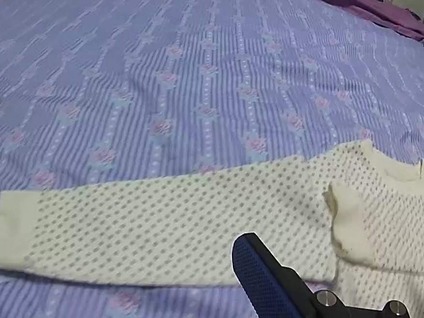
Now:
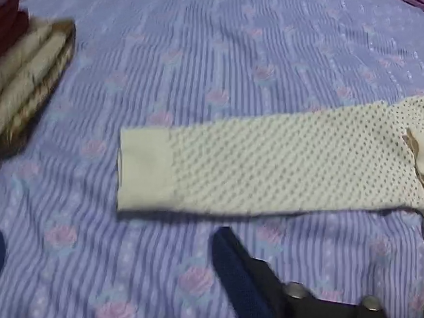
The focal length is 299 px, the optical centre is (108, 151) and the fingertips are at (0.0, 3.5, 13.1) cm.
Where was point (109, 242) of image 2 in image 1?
out of view
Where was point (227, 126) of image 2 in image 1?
[99, 191]
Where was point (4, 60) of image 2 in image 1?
out of view
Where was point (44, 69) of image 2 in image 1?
out of view
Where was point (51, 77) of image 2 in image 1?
out of view
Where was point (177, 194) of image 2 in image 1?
[30, 258]
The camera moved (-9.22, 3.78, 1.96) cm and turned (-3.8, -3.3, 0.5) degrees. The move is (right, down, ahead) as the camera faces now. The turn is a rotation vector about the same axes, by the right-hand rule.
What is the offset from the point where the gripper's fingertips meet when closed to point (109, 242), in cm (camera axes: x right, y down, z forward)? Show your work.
In image 1: out of view, so can't triangulate
Depth by eye: about 19.5 cm
Right of the camera: about 0.1 cm
Down from the camera: about 6.1 cm
From the fingertips = (right, down, depth) - fingertips = (0.1, 6.1, 19.5) - (0.0, 3.5, 13.1) = (0.1, 2.6, 6.4) cm
If I closed now, would that point be between the fingertips? no
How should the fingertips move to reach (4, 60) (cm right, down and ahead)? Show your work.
In image 1: out of view, so can't triangulate
Depth by eye: about 26.3 cm
Right of the camera: about -9.9 cm
Down from the camera: about -8.6 cm
From the fingertips = (right, down, depth) - fingertips = (-9.9, -8.6, 26.3) - (0.0, 3.5, 13.1) = (-9.9, -12.1, 13.2) cm
If I closed now, would that point be between the fingertips? no
